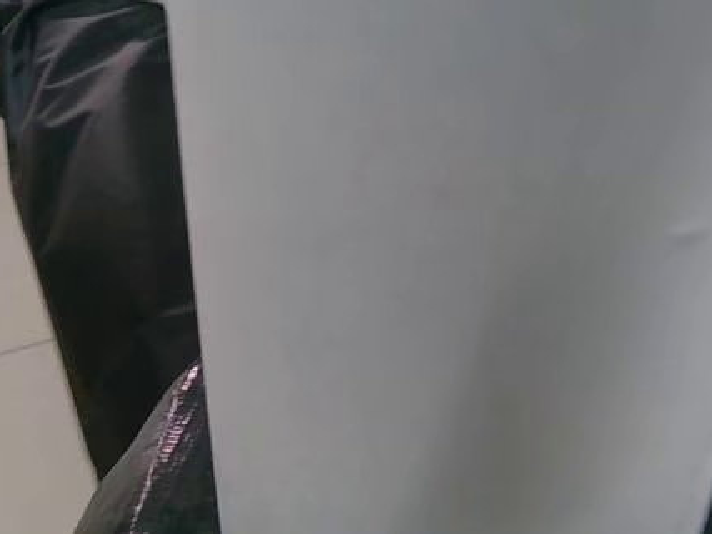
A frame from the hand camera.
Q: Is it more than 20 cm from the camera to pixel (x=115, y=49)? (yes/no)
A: yes
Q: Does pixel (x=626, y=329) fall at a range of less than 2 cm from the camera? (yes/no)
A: no
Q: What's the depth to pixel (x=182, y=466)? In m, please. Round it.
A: ~0.06 m
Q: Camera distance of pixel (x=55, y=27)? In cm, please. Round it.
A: ~38 cm
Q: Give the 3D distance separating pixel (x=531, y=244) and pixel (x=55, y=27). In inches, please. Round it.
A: ~16 in
